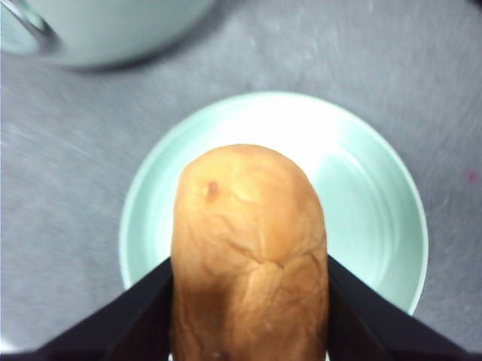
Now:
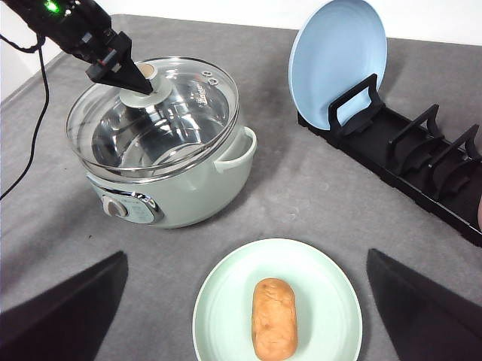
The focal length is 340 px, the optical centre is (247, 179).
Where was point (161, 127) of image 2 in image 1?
out of view
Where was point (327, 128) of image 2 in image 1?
out of view
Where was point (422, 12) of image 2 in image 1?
out of view
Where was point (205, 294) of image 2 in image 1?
[147, 187]
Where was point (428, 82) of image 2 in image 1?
out of view
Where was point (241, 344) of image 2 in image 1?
hidden
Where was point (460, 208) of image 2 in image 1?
out of view
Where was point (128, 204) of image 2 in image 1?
out of view
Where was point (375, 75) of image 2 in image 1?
out of view
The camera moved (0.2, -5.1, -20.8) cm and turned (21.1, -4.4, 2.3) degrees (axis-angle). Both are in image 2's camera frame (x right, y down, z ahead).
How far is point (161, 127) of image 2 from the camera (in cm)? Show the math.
In image 1: out of view, so can't triangulate
Depth by eye ≈ 58.1 cm
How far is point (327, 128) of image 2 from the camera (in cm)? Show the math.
In image 1: out of view, so can't triangulate
Depth by eye ≈ 56.2 cm
